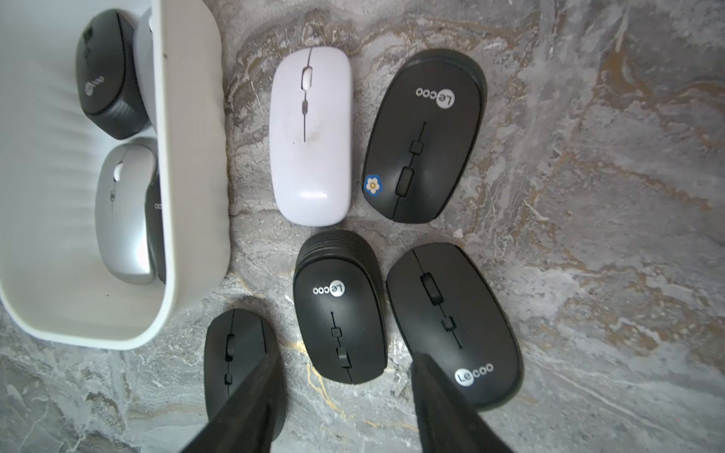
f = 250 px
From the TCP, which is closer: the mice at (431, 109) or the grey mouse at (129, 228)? The mice is nearest.
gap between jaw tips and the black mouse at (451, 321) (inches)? I estimate 3.0 in.
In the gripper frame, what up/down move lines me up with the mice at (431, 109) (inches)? For the arm to point straight at the mice at (431, 109), its up/down shift in gripper coordinates is 3.1 in up.
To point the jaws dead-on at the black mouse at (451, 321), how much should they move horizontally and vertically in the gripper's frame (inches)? Shift 2.3 in to the right and 0.9 in down.
